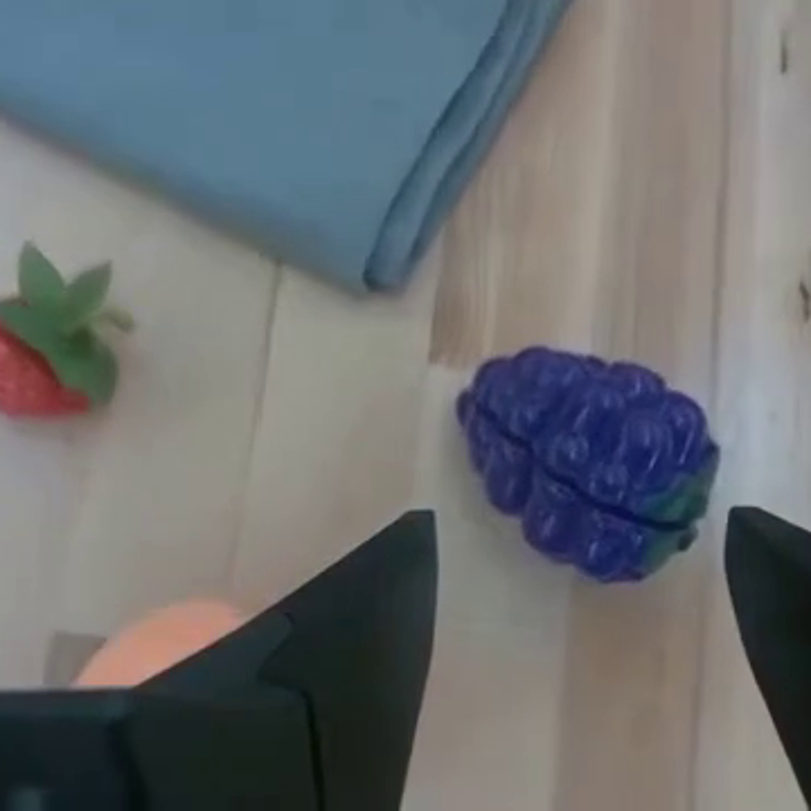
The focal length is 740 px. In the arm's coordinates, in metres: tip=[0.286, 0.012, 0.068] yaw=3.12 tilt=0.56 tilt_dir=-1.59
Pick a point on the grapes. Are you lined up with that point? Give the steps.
Grapes: at (584, 460)
Where the gripper would land: (563, 541)
Offset right in the picture ≈ 0.004 m
Offset up in the picture ≈ 0.016 m
Picture right, in the arm's axes = (cos(yaw), sin(yaw)) = (cos(3.12), sin(3.12)) = (-1.000, 0.022)
Picture up, in the arm's axes = (-sin(yaw), cos(yaw)) = (-0.022, -1.000)
Move = offset right × picture right + offset up × picture up = 0.004 × (-1.000, 0.022) + 0.016 × (-0.022, -1.000) = (-0.004, -0.016) m
New position = tip + move = (0.286, 0.012) + (-0.004, -0.016) = (0.282, -0.004) m
Length of the move = √((-0.004)² + (-0.016)²) = 0.016 m
Lined up (within 0.02 m)? 0.016 < 0.02, so yes
